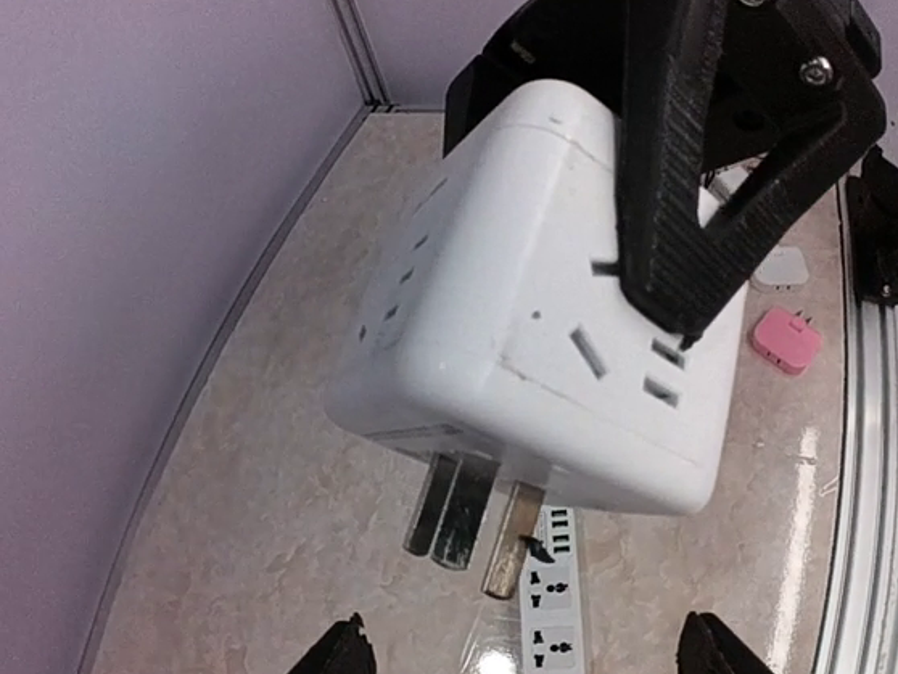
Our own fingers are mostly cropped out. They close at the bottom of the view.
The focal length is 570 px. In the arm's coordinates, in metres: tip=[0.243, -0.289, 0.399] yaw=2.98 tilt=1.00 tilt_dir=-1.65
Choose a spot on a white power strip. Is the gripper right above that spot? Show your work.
White power strip: at (549, 587)
Going straight down, the gripper lands at: (586, 662)
Error right in the picture ~ -0.027 m
Error up in the picture ~ 0.064 m
Picture right, in the arm's axes = (cos(yaw), sin(yaw)) = (cos(2.98), sin(2.98)) = (-0.987, 0.161)
Picture up, in the arm's axes = (-sin(yaw), cos(yaw)) = (-0.161, -0.987)
Move = error right * picture right + error up * picture up = -0.027 * (-0.987, 0.161) + 0.064 * (-0.161, -0.987) = (0.016, -0.068) m
Goal = tip + move = (0.243, -0.289) + (0.016, -0.068) = (0.259, -0.357) m
Distance to move = sqrt(0.016**2 + (-0.068)**2) = 0.070 m
Lined up (within 0.02 m)? 0.070 >= 0.02, so no
